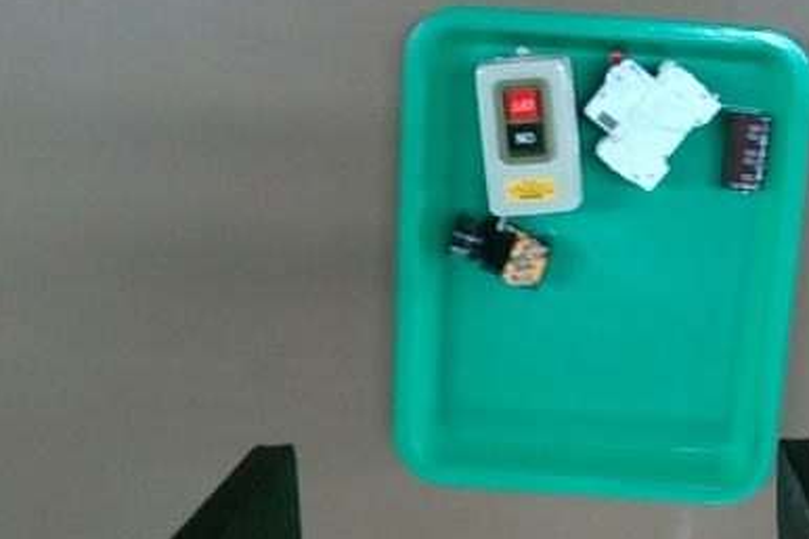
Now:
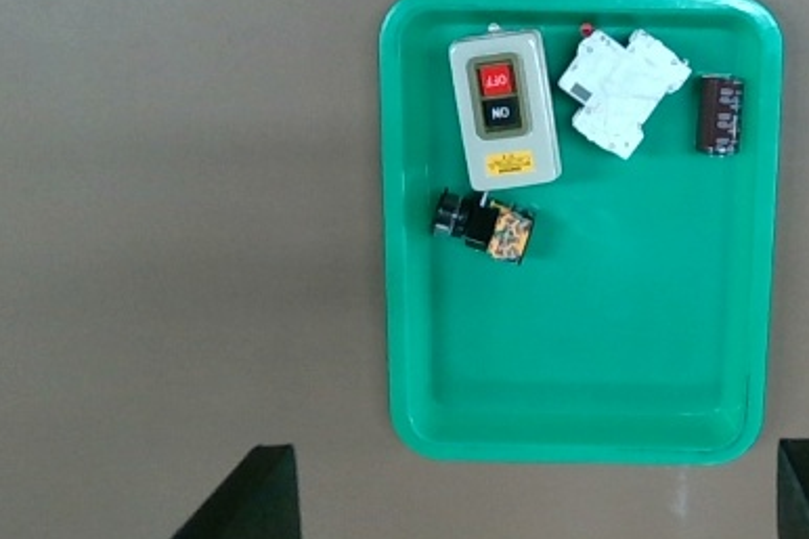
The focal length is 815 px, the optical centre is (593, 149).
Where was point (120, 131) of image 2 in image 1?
[134, 134]
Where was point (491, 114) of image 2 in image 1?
[515, 138]
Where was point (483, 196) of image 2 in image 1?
[500, 220]
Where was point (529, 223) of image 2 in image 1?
[546, 250]
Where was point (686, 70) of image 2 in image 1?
[715, 104]
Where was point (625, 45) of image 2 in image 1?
[655, 75]
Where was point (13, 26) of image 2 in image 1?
[31, 22]
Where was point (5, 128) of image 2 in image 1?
[16, 126]
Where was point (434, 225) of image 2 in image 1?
[450, 247]
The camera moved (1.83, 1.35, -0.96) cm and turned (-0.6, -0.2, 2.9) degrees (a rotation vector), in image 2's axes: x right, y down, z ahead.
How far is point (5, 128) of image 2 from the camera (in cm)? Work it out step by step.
Same point in image 1: (16, 126)
Lens distortion: small
Without the rotation = (16, 126) rotated by (0.6, 0.2, -2.9) degrees = (20, 147)
Parallax in y = 147 − 128 = 19 px
Pixels from centre = 147 − 149 = -2 px
Depth = (focal length × move down − pixels from centre × move ahead) / parallax = (815 × 1.35 − (-2) × (-0.96)) / 19 = (1100.25 − 1.92) / 19 = 1098.33 / 19 = 57.8 cm
